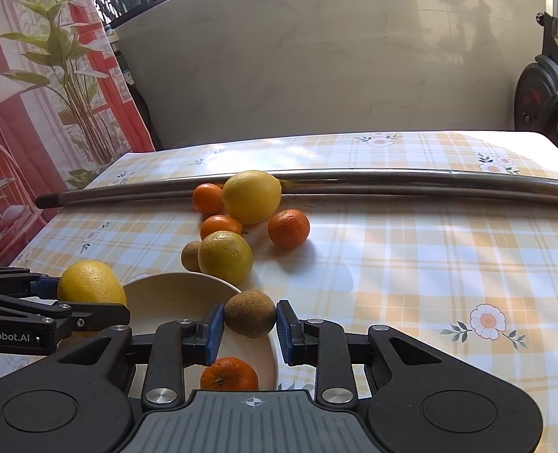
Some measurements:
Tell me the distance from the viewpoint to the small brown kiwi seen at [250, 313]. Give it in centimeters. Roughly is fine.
13
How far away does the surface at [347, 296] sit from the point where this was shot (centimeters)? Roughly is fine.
22
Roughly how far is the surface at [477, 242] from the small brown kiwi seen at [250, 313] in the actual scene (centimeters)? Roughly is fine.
22
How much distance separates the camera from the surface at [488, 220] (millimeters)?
244
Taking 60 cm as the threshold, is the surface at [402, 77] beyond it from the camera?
yes
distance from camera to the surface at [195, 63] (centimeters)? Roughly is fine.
138
